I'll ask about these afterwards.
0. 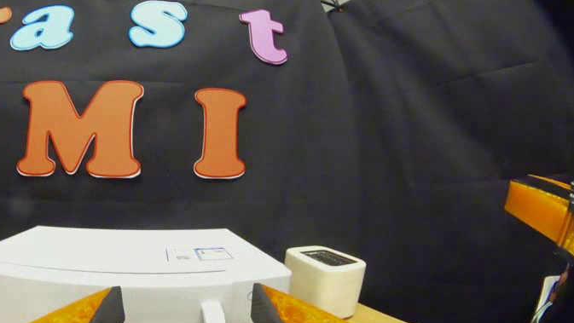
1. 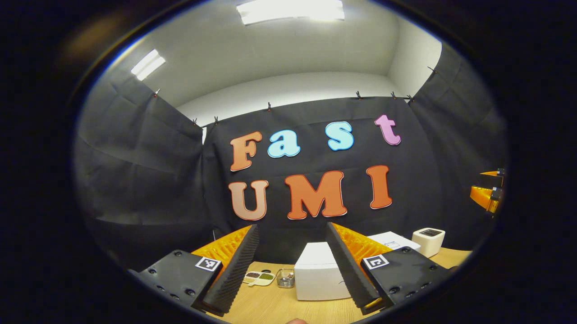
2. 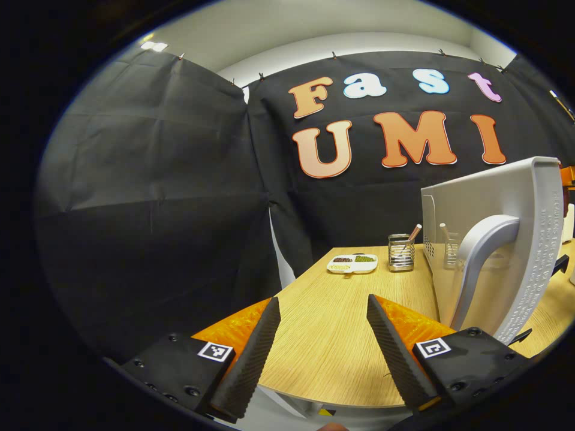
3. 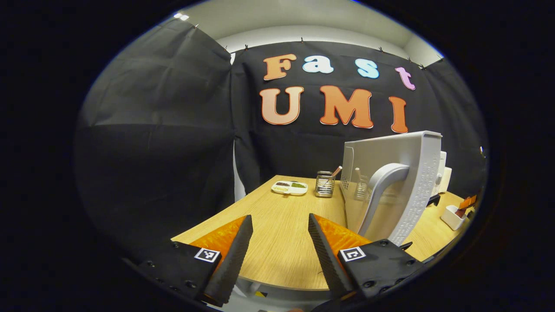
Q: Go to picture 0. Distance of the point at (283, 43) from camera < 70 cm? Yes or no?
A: No.
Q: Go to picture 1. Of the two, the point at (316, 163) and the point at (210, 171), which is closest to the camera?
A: It's the point at (316, 163).
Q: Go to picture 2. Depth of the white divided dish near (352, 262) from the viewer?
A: Close to 61.3 cm.
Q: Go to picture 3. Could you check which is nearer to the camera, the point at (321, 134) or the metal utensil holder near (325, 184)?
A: It looks like the metal utensil holder near (325, 184) is nearer.
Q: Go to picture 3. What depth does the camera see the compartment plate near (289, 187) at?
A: The compartment plate near (289, 187) sits about 64.9 cm away.
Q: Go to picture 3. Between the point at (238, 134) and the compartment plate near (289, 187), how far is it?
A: I get 64.1 cm.
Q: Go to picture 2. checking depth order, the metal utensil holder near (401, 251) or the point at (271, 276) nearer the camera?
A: I'd say the metal utensil holder near (401, 251).
